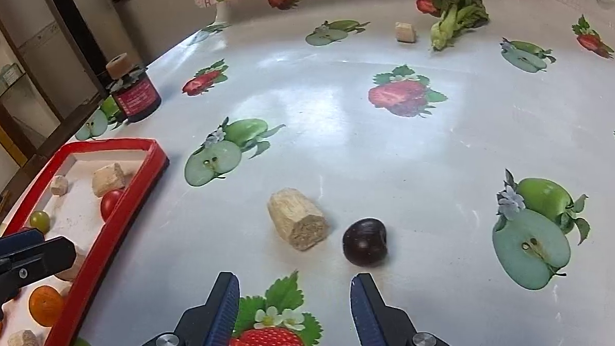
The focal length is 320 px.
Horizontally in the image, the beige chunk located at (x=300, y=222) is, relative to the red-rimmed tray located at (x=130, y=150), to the right.
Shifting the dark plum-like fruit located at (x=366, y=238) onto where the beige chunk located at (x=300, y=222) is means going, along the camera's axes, 36 mm left, 8 mm up and 16 mm forward.
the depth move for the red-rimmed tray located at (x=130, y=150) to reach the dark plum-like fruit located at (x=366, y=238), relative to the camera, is closer
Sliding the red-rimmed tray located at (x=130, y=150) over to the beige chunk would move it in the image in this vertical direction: down.
